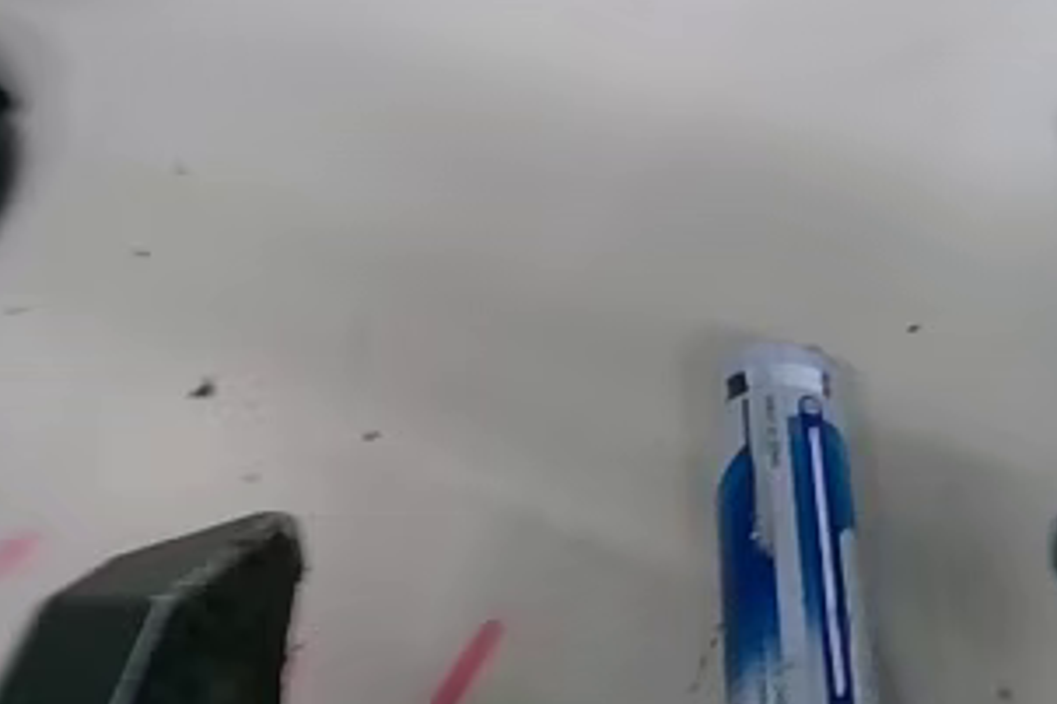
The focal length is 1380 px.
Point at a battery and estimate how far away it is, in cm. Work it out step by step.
Location: (799, 579)
Opposite edges: (722, 596), (854, 580)
Span in the image = sqrt((854 - 722)**2 + (596 - 580)**2) = 133 px
Real span ~ 1.3 cm
Distance = focal length * real span / span in the image = 1380 * 1.3 / 133 = 13.5 cm
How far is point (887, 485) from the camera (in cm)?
14.7
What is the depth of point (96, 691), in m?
0.068
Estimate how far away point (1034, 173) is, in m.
0.172
